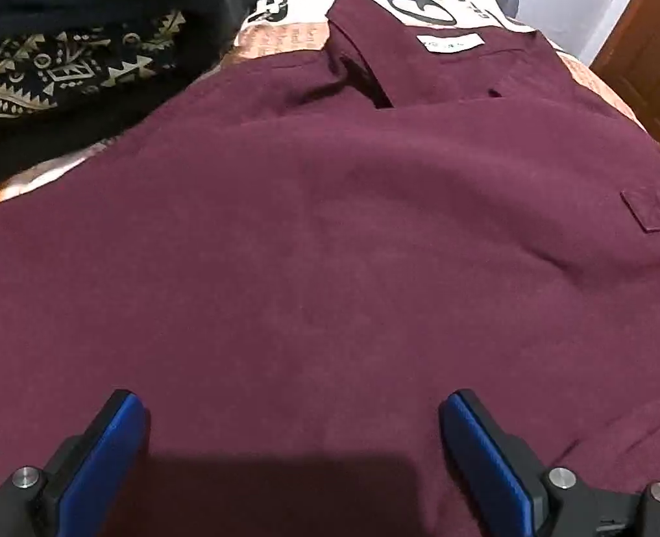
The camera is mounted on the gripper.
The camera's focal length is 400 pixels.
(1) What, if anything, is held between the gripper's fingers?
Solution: Nothing appears to be held.
(2) Say which is more distant from the camera: the spot at (420, 123) or the spot at (188, 345). Answer in a sentence.
Solution: Of the spot at (420, 123) and the spot at (188, 345), the more distant from the viewpoint is the spot at (420, 123).
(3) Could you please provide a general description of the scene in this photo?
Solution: A maroon garment with a collar and a white label at the neck is spread out across most of the view. A black fabric with a light geometric pattern lies at the upper left, and other printed fabrics are visible behind the garment. Two gripper fingers with blue pads appear at the bottom of the image.
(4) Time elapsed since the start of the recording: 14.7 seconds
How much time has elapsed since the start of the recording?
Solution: The elapsed time is 14.7 seconds.
(5) Work out how far the large maroon shirt near (326, 256) is from the camera's viewpoint. Answer in a sentence.
Solution: The estimated depth of the large maroon shirt near (326, 256) from the camera is 140 mm.
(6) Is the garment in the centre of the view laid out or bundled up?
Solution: The garment is laid out mostly flat, with a few wrinkles.
